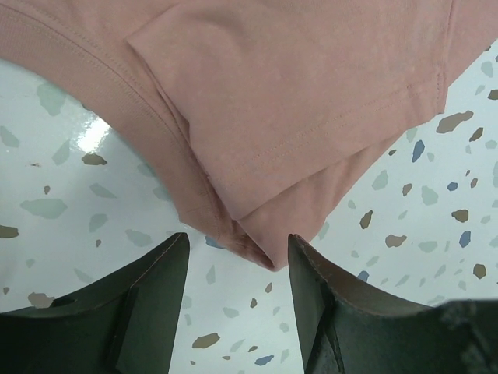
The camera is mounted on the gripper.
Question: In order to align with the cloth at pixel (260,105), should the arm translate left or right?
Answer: Should be right.

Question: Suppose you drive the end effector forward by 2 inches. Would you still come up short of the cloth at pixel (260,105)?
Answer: Yep

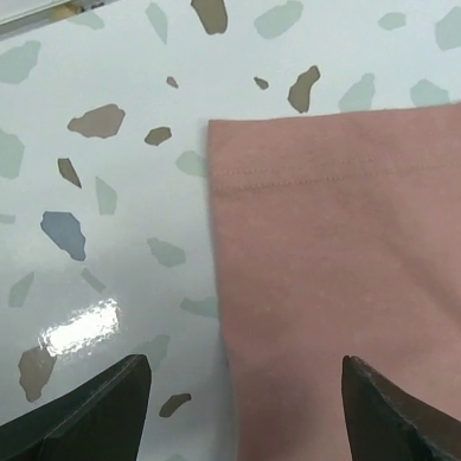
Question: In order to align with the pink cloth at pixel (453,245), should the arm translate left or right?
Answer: Should be right.

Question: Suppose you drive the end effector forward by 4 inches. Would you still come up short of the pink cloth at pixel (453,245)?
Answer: Nope

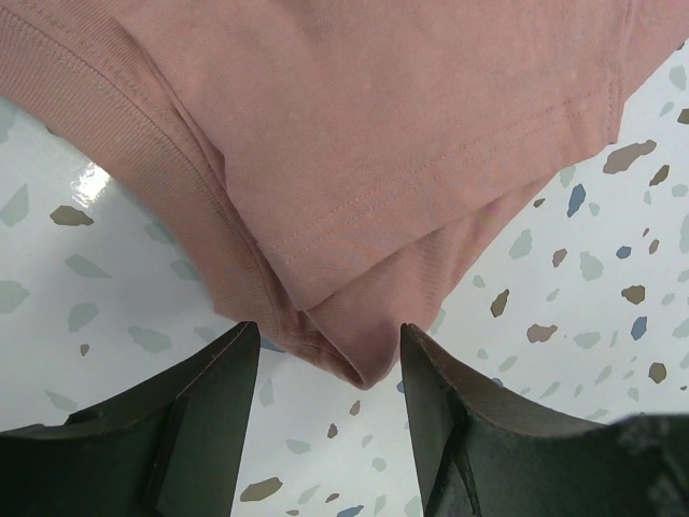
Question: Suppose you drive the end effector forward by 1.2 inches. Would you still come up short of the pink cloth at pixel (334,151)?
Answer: Yep

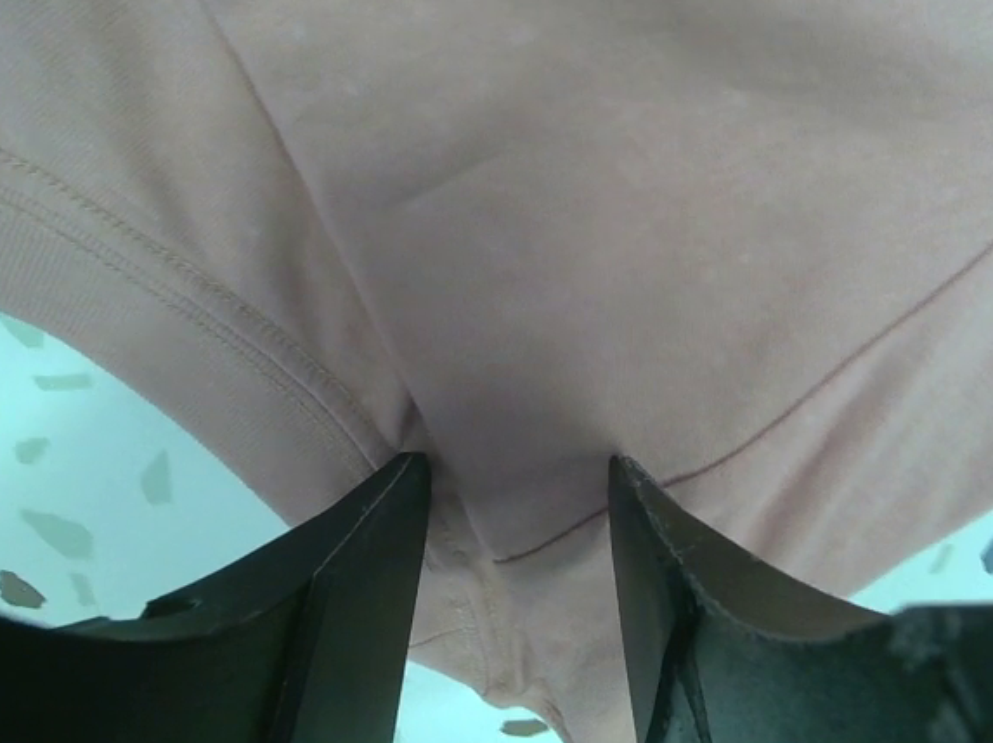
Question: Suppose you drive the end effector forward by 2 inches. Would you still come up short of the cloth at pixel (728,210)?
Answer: Nope

